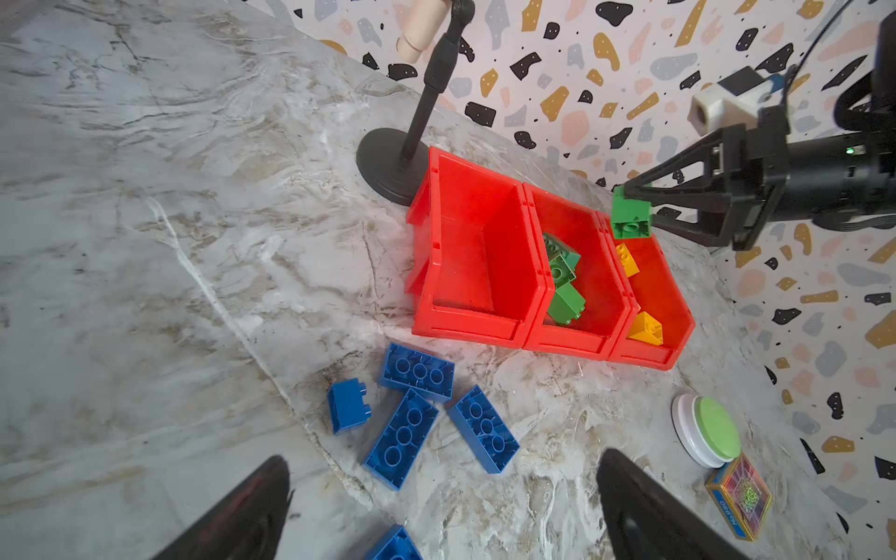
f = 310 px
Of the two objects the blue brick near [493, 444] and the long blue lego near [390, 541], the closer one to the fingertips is the long blue lego.
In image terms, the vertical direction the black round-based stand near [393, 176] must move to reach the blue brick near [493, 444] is down.
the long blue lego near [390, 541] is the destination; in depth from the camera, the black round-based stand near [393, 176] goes closer
